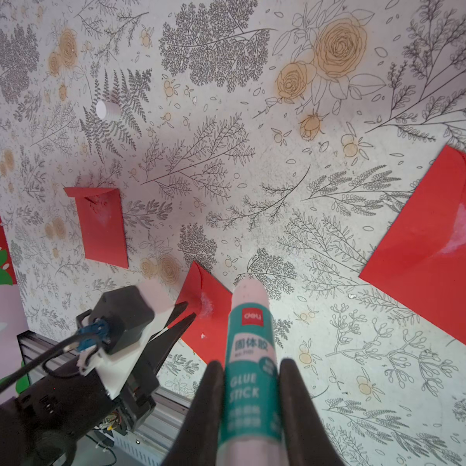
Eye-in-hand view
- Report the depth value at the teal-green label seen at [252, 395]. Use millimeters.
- The camera is separated from the teal-green label seen at [252, 395] by 75 mm.
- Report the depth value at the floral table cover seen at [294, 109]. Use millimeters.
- The camera is separated from the floral table cover seen at [294, 109] by 229 mm.
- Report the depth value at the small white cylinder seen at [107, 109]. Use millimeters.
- The camera is separated from the small white cylinder seen at [107, 109] by 322 mm.
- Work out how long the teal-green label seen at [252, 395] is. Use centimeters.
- The estimated length of the teal-green label seen at [252, 395] is 4.2 cm.
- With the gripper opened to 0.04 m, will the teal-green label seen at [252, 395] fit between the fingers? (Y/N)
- Y.
